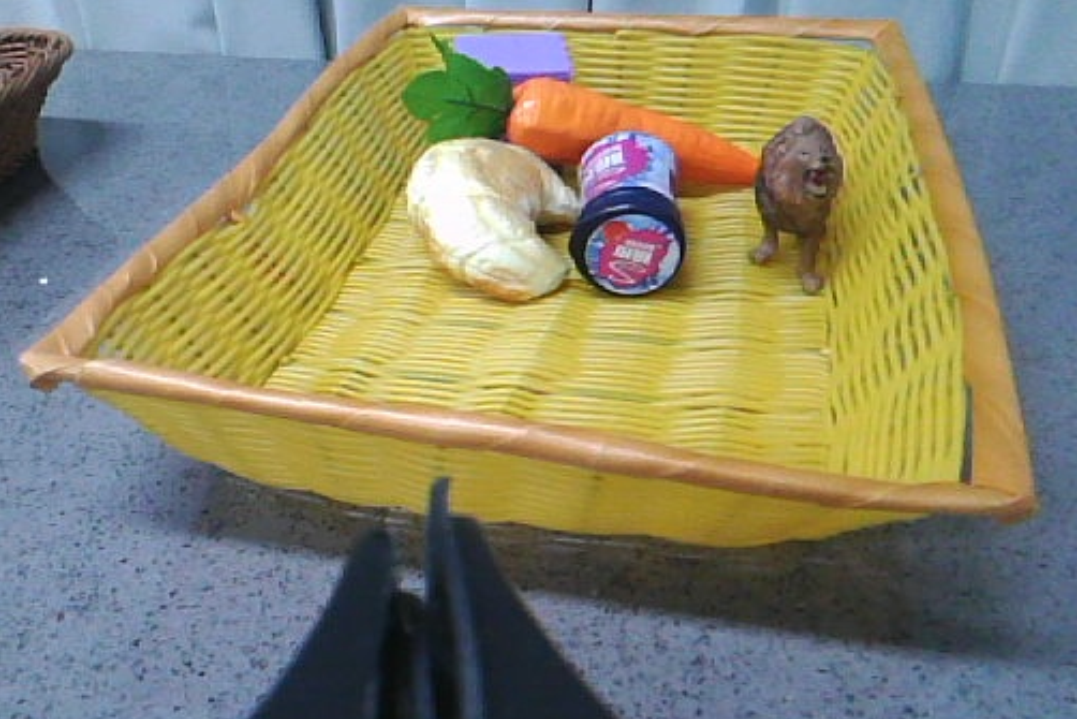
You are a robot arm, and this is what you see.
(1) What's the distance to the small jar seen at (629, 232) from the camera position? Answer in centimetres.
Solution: 45.1 cm
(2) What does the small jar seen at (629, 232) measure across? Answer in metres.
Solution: 0.041 m
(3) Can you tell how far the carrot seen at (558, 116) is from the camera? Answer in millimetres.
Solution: 514 mm
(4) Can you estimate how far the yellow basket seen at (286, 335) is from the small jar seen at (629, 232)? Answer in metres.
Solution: 0.153 m
